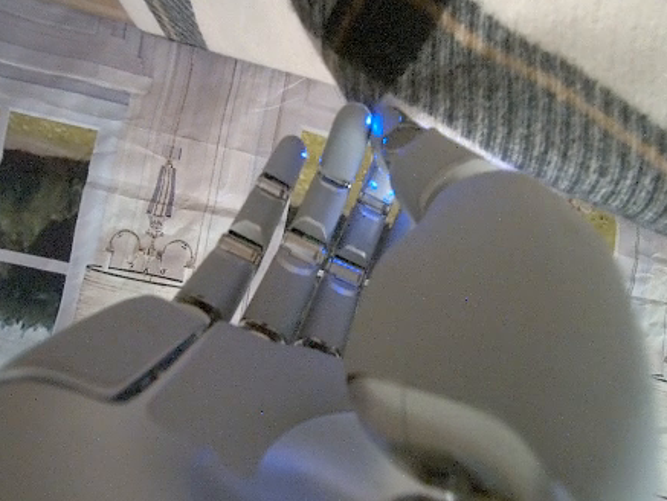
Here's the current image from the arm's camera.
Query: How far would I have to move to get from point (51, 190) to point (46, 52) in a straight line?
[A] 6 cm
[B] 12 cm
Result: B
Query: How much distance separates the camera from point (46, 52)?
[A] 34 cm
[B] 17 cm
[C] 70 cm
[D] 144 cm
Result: A
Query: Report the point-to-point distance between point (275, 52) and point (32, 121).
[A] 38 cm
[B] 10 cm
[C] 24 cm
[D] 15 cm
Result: C
